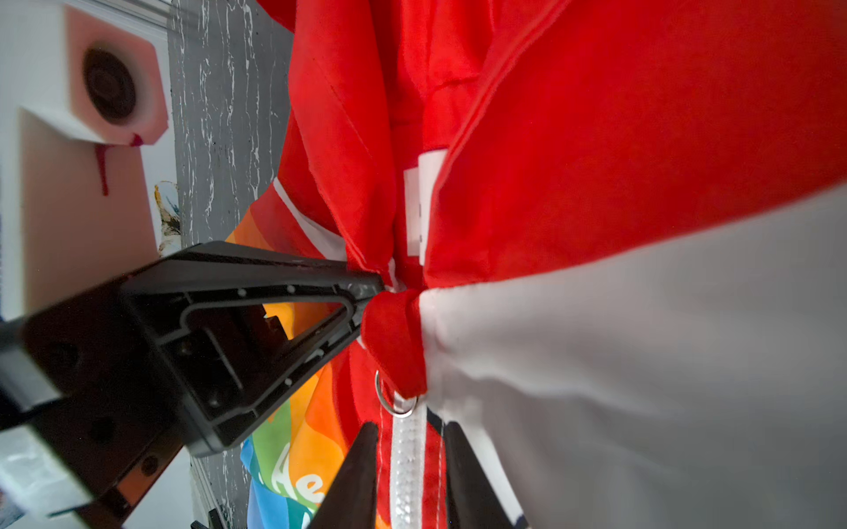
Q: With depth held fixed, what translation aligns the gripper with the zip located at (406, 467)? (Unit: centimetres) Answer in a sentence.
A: To line the gripper up with the zip located at (406, 467), it should move 0.2 cm left and 1.2 cm down.
